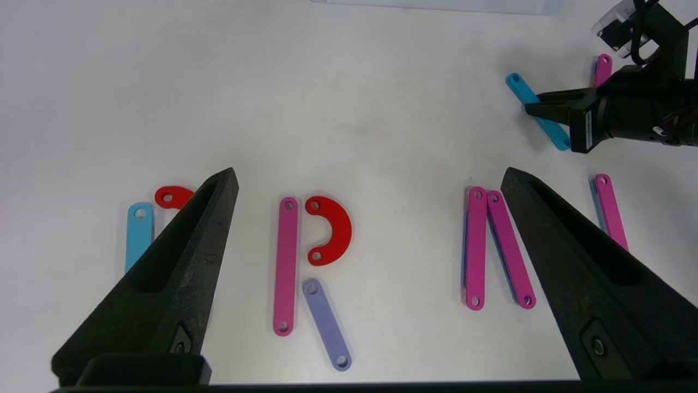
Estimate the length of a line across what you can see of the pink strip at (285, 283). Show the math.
Actual span ≈ 12.9 cm
Endpoints: (282, 336), (290, 197)
Span in pixels = √((290 − 282)² + (336 − 197)²) = 139 px
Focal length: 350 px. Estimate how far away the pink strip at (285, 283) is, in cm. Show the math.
Distance = focal length × actual span / span in pixels = 350 × 12.9 / 139 = 32.5 cm
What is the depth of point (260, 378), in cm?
31.0
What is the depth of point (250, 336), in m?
0.317
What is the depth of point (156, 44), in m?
0.368
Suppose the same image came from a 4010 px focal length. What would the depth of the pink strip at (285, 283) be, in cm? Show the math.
Distance = focal length × actual span / span in pixels = 4010 × 12.9 / 139 = 372.2 cm
